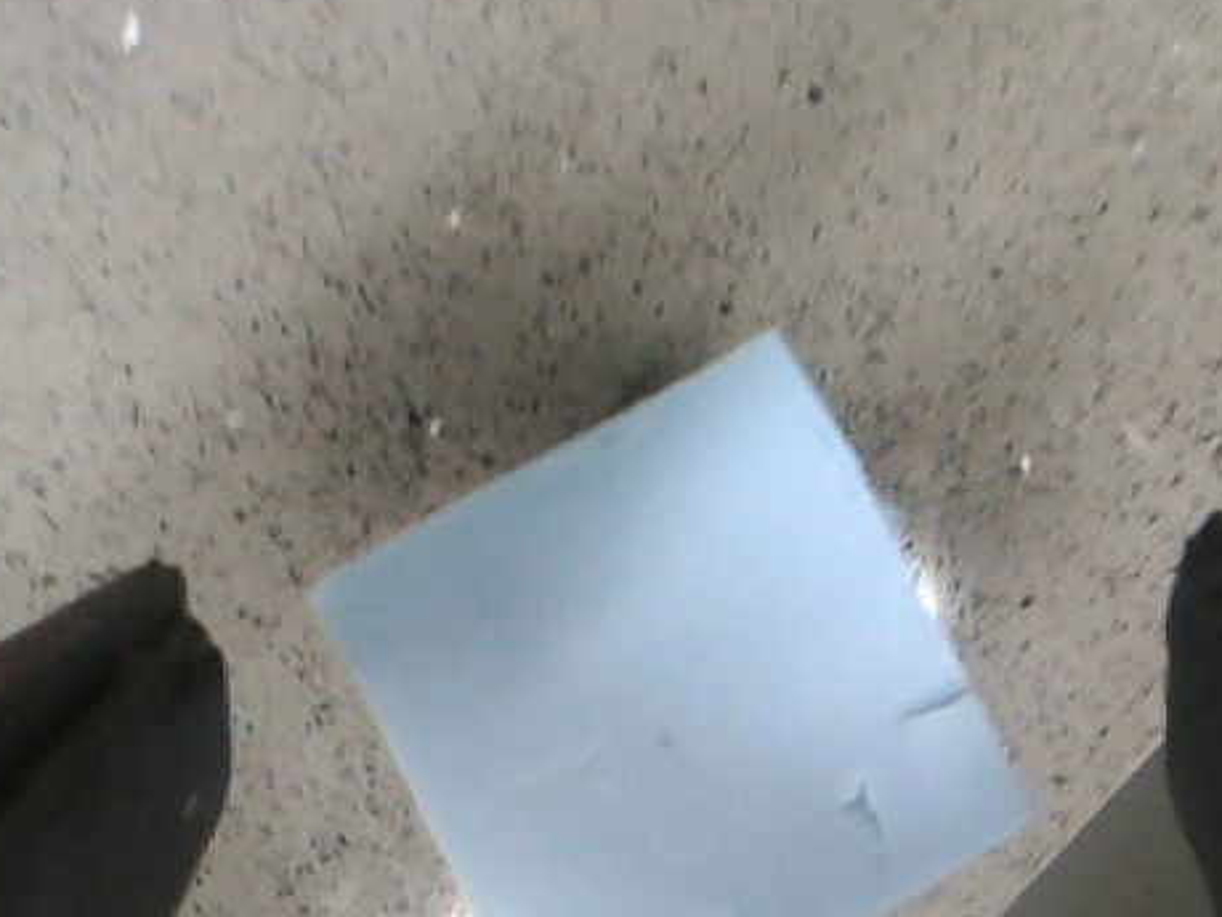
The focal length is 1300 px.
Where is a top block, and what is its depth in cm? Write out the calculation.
Position in the image: (678, 729)
Edges: (440, 840), (919, 580)
Span in pixels = √((919 - 440)² + (840 - 580)²) = 545 px
Physical span ≈ 5.8 cm
Depth = focal length · physical span / span in pixels = 1300 · 5.8 / 545 = 13.8 cm
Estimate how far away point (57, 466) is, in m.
0.25
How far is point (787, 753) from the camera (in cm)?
14.0
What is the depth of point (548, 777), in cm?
13.8
